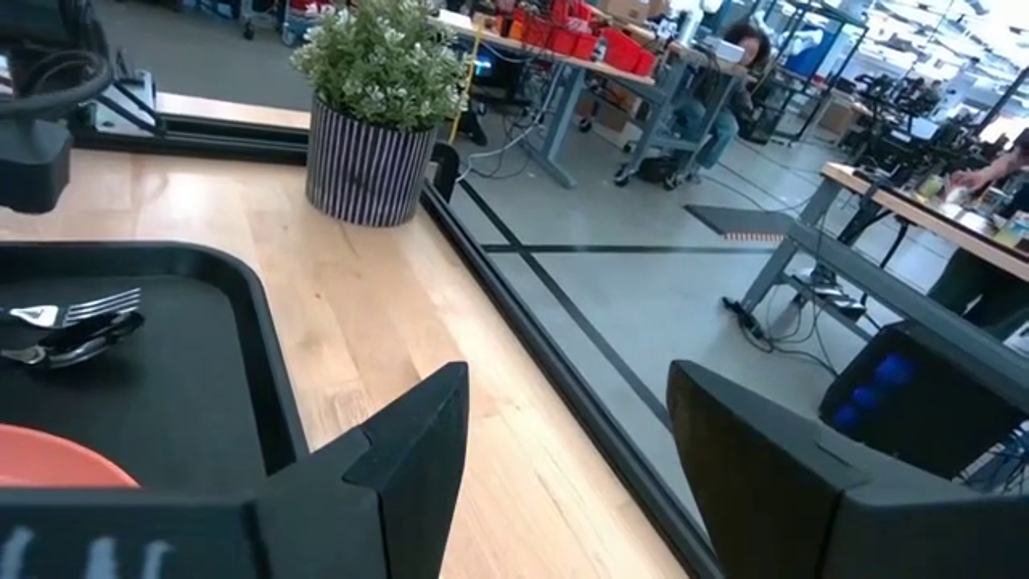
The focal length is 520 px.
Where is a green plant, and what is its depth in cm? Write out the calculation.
Location: (383, 69)
Opposite edges: (295, 65), (467, 65)
Size in the image = 467 − 295 = 172 px
Real size ≈ 17.2 cm
Distance = focal length × real size ÷ size in the image = 520 × 17.2 ÷ 172 = 52.0 cm
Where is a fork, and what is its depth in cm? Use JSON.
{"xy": [44, 316], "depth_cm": 34.2}
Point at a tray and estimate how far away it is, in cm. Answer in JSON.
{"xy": [177, 404], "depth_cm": 32.7}
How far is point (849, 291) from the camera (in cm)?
265.9
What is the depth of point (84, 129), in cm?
52.1
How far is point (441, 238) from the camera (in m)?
0.61
